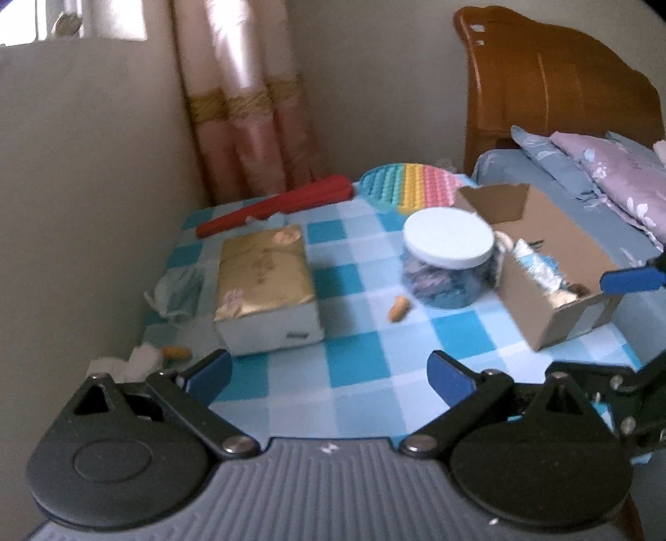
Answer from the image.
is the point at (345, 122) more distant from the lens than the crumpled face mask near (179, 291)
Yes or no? Yes
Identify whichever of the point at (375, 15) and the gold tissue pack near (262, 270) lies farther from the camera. point at (375, 15)
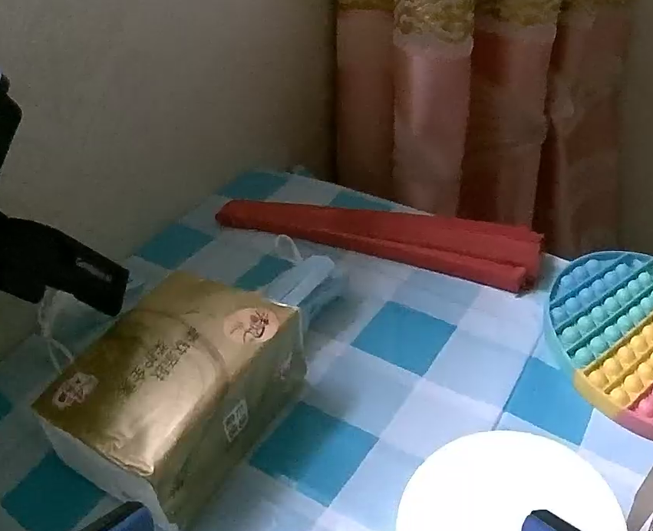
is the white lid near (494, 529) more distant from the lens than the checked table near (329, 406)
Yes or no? No
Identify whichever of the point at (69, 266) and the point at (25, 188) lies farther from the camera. point at (25, 188)
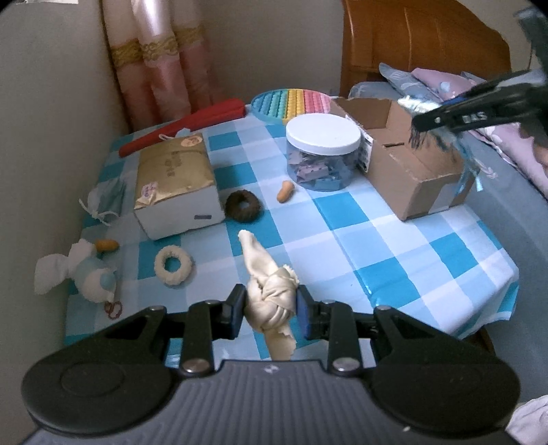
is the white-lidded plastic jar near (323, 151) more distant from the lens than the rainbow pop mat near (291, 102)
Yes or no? No
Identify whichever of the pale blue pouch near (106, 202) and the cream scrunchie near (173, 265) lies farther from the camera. pale blue pouch
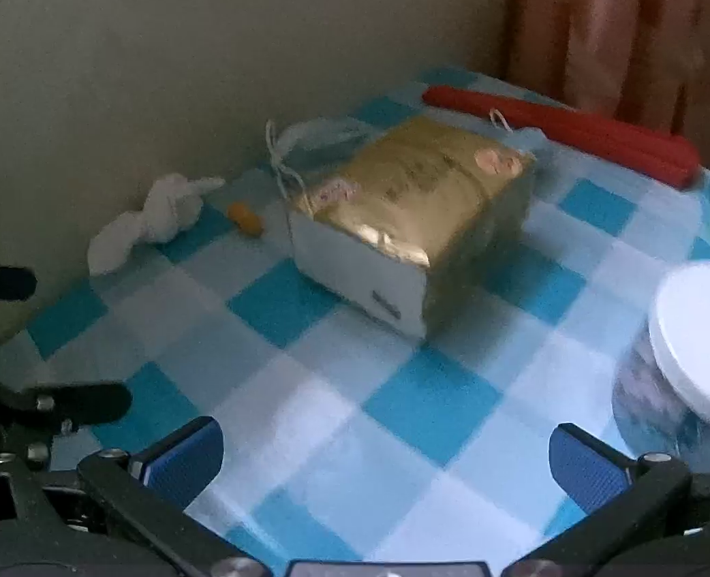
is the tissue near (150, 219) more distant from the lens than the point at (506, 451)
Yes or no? Yes
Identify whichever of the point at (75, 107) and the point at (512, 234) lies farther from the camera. point at (512, 234)
